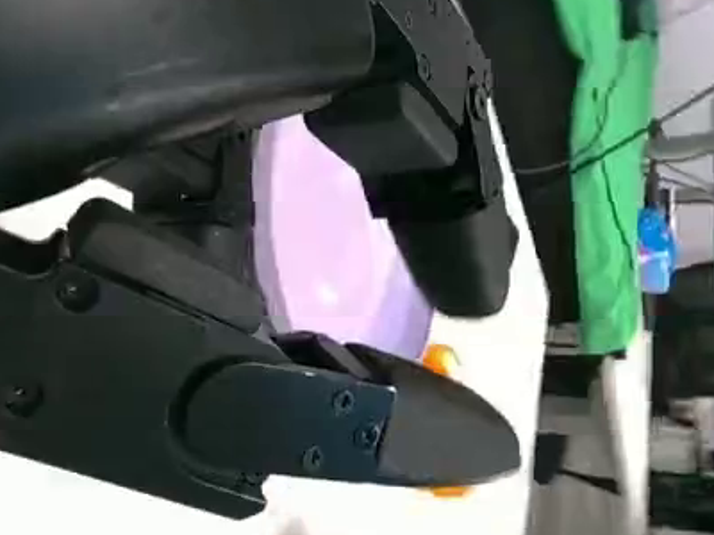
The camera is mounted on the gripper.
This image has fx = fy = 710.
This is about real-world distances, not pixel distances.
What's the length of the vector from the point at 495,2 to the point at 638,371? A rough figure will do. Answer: Roughly 84 cm.
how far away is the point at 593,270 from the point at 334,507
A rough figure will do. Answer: Roughly 54 cm.
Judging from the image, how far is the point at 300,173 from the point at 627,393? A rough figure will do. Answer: Roughly 94 cm.
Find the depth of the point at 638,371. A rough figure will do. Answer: Roughly 123 cm.
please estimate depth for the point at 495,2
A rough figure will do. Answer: Roughly 61 cm.
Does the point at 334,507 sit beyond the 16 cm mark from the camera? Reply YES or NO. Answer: YES.
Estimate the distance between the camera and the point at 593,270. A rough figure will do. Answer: Roughly 82 cm.
